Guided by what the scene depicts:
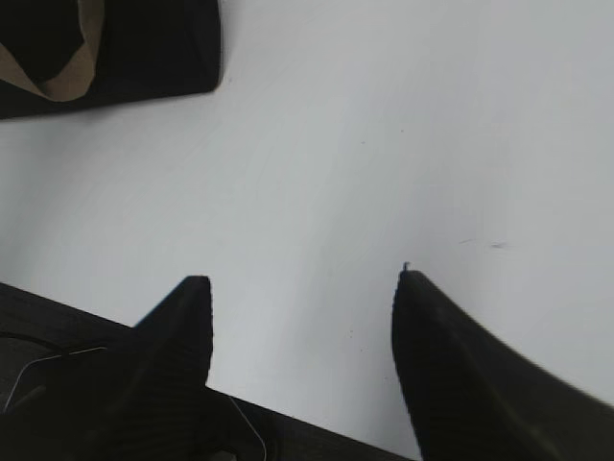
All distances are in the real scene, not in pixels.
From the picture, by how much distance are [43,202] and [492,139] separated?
400 millimetres

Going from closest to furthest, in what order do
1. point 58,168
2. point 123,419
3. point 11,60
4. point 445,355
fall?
point 123,419, point 445,355, point 11,60, point 58,168

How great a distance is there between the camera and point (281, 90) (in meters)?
0.438

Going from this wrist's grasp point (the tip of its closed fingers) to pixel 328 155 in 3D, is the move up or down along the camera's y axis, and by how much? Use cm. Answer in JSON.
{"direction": "up", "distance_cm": 7.7}

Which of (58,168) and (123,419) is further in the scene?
(58,168)

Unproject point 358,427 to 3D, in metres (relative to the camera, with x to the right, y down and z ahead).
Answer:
(0.038, 0.165, 0.364)

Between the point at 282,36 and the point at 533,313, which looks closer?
the point at 533,313

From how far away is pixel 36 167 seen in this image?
425 millimetres

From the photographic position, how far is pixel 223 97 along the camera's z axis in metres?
0.437

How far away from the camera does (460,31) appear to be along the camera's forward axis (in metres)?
0.449

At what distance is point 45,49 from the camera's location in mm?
374

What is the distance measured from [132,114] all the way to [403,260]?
27.7cm

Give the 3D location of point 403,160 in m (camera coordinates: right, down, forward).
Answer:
(0.084, -0.046, 0.418)

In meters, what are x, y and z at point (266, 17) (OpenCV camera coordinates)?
(-0.041, -0.188, 0.457)

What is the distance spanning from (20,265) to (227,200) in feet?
0.600

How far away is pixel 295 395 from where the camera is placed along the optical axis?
1.218 ft

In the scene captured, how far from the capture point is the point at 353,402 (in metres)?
0.369

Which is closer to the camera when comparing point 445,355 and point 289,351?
point 445,355

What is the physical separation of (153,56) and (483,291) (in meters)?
0.330

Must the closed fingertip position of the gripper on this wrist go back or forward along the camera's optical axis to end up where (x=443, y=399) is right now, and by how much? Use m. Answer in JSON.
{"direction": "back", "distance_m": 0.035}

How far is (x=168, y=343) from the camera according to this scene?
0.282 ft

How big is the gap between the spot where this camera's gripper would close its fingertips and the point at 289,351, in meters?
0.273

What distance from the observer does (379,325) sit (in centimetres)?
38.3

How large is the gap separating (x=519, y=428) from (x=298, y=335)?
1.089 ft

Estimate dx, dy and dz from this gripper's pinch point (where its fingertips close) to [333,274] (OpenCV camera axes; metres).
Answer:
(0.021, 0.026, 0.273)

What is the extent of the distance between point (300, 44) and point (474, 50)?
16.3 centimetres

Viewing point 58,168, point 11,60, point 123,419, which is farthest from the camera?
point 58,168
